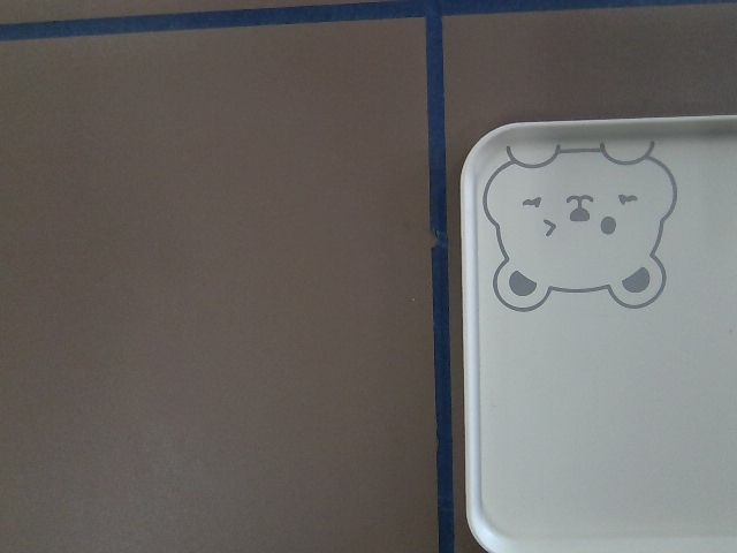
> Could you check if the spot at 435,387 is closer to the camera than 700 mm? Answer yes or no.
Yes
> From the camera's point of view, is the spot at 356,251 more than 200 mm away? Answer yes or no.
Yes
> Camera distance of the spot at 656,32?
311 mm
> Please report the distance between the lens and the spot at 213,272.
336 mm
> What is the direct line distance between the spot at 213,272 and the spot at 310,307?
64 mm
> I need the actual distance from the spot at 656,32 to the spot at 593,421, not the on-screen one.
234 mm
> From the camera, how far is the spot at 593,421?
329 mm
